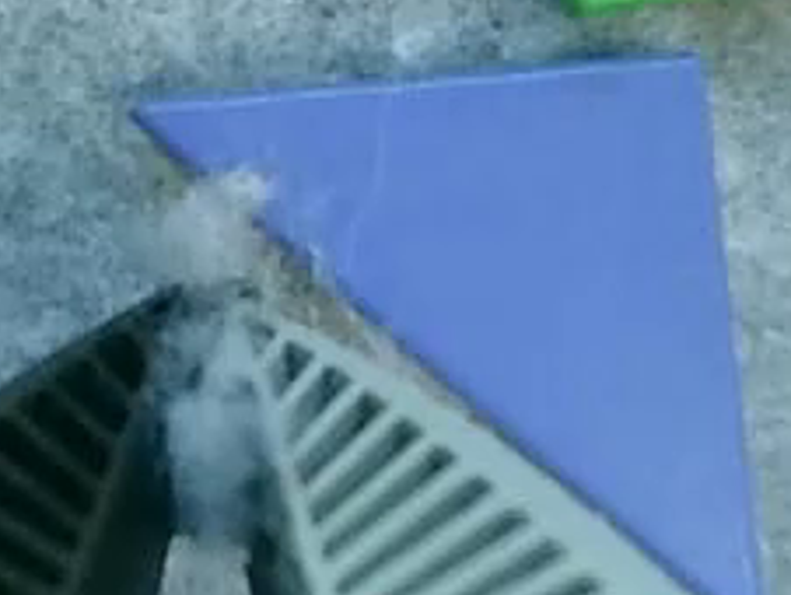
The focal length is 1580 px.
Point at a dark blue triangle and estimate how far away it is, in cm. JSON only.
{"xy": [526, 222], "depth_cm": 12.7}
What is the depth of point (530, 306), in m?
0.126
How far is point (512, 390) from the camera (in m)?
0.125
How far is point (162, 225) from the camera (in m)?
0.138
